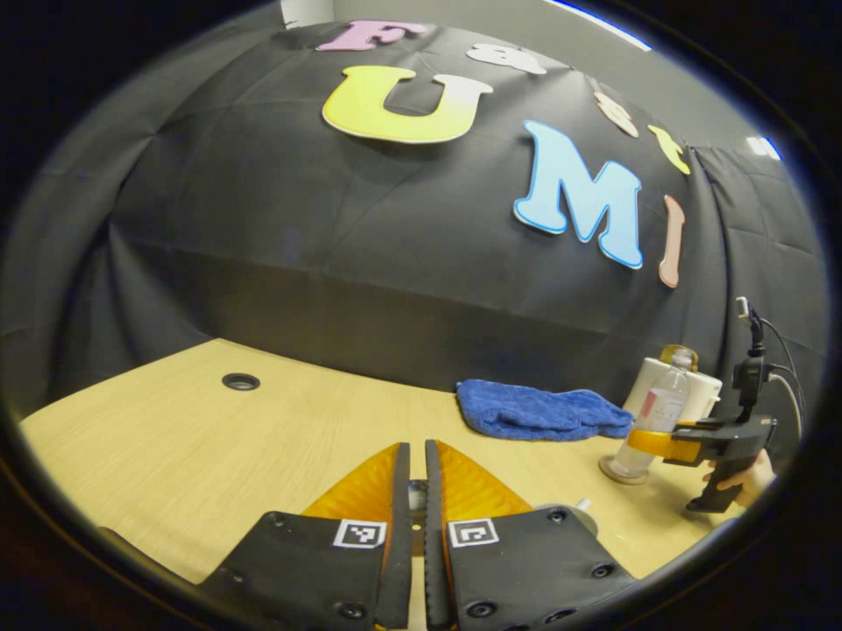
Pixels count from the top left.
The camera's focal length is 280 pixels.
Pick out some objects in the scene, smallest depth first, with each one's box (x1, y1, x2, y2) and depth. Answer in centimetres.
blue towel: [457, 379, 633, 441], 37.3 cm
blue letter M: [514, 120, 643, 269], 43.9 cm

